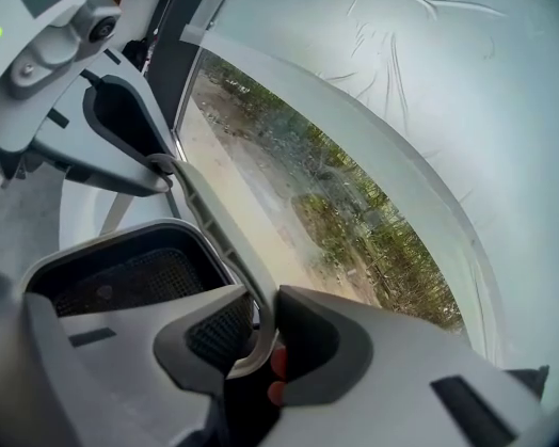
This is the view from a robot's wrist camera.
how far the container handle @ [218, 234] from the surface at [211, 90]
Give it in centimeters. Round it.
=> 57 cm.
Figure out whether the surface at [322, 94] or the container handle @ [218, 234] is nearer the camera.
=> The container handle @ [218, 234].
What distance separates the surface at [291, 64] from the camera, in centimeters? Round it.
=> 16 cm.
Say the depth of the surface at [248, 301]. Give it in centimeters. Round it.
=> 10 cm.
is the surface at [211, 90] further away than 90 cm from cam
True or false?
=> False.
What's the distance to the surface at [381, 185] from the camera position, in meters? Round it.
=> 0.14 m.
